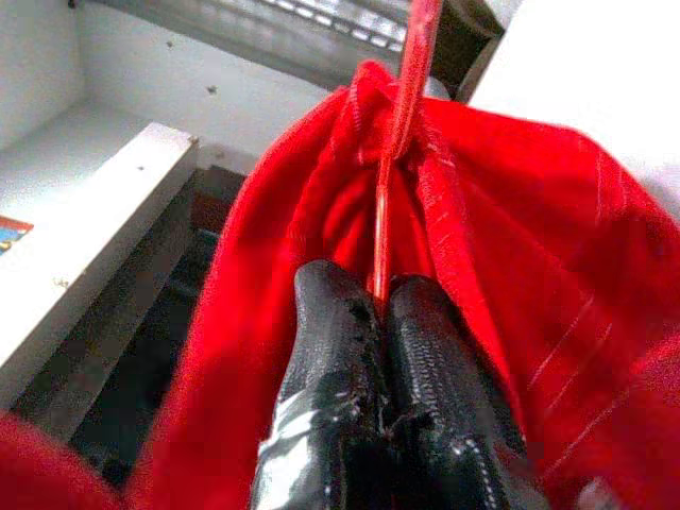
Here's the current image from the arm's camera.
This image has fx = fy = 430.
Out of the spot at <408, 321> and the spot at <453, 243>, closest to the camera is the spot at <408, 321>.
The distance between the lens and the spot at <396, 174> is 117 millimetres.
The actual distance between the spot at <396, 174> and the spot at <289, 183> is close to 33 millimetres.
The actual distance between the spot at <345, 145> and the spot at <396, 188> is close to 21 millimetres.
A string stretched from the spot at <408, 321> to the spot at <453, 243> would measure 44 millimetres.
